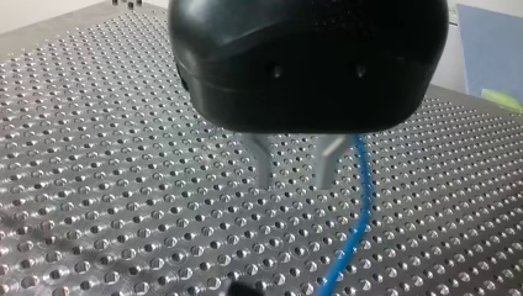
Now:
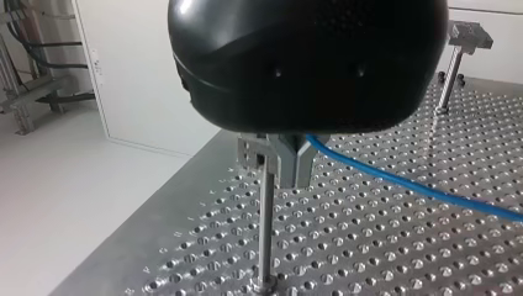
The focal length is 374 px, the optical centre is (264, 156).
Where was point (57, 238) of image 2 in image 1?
out of view
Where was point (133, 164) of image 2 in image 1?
out of view
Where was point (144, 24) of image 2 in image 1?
out of view
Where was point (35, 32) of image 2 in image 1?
out of view
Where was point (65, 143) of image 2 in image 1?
out of view
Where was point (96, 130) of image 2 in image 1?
out of view
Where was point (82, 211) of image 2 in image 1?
out of view
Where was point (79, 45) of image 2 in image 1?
out of view
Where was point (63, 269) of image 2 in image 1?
out of view
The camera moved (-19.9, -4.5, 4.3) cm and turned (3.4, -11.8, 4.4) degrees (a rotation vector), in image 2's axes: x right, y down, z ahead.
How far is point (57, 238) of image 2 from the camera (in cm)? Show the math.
Match in image 1: out of view, so can't triangulate
Depth by eye ≈ 123.6 cm
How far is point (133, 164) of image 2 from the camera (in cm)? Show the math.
Match in image 1: out of view, so can't triangulate
Depth by eye ≈ 159.7 cm
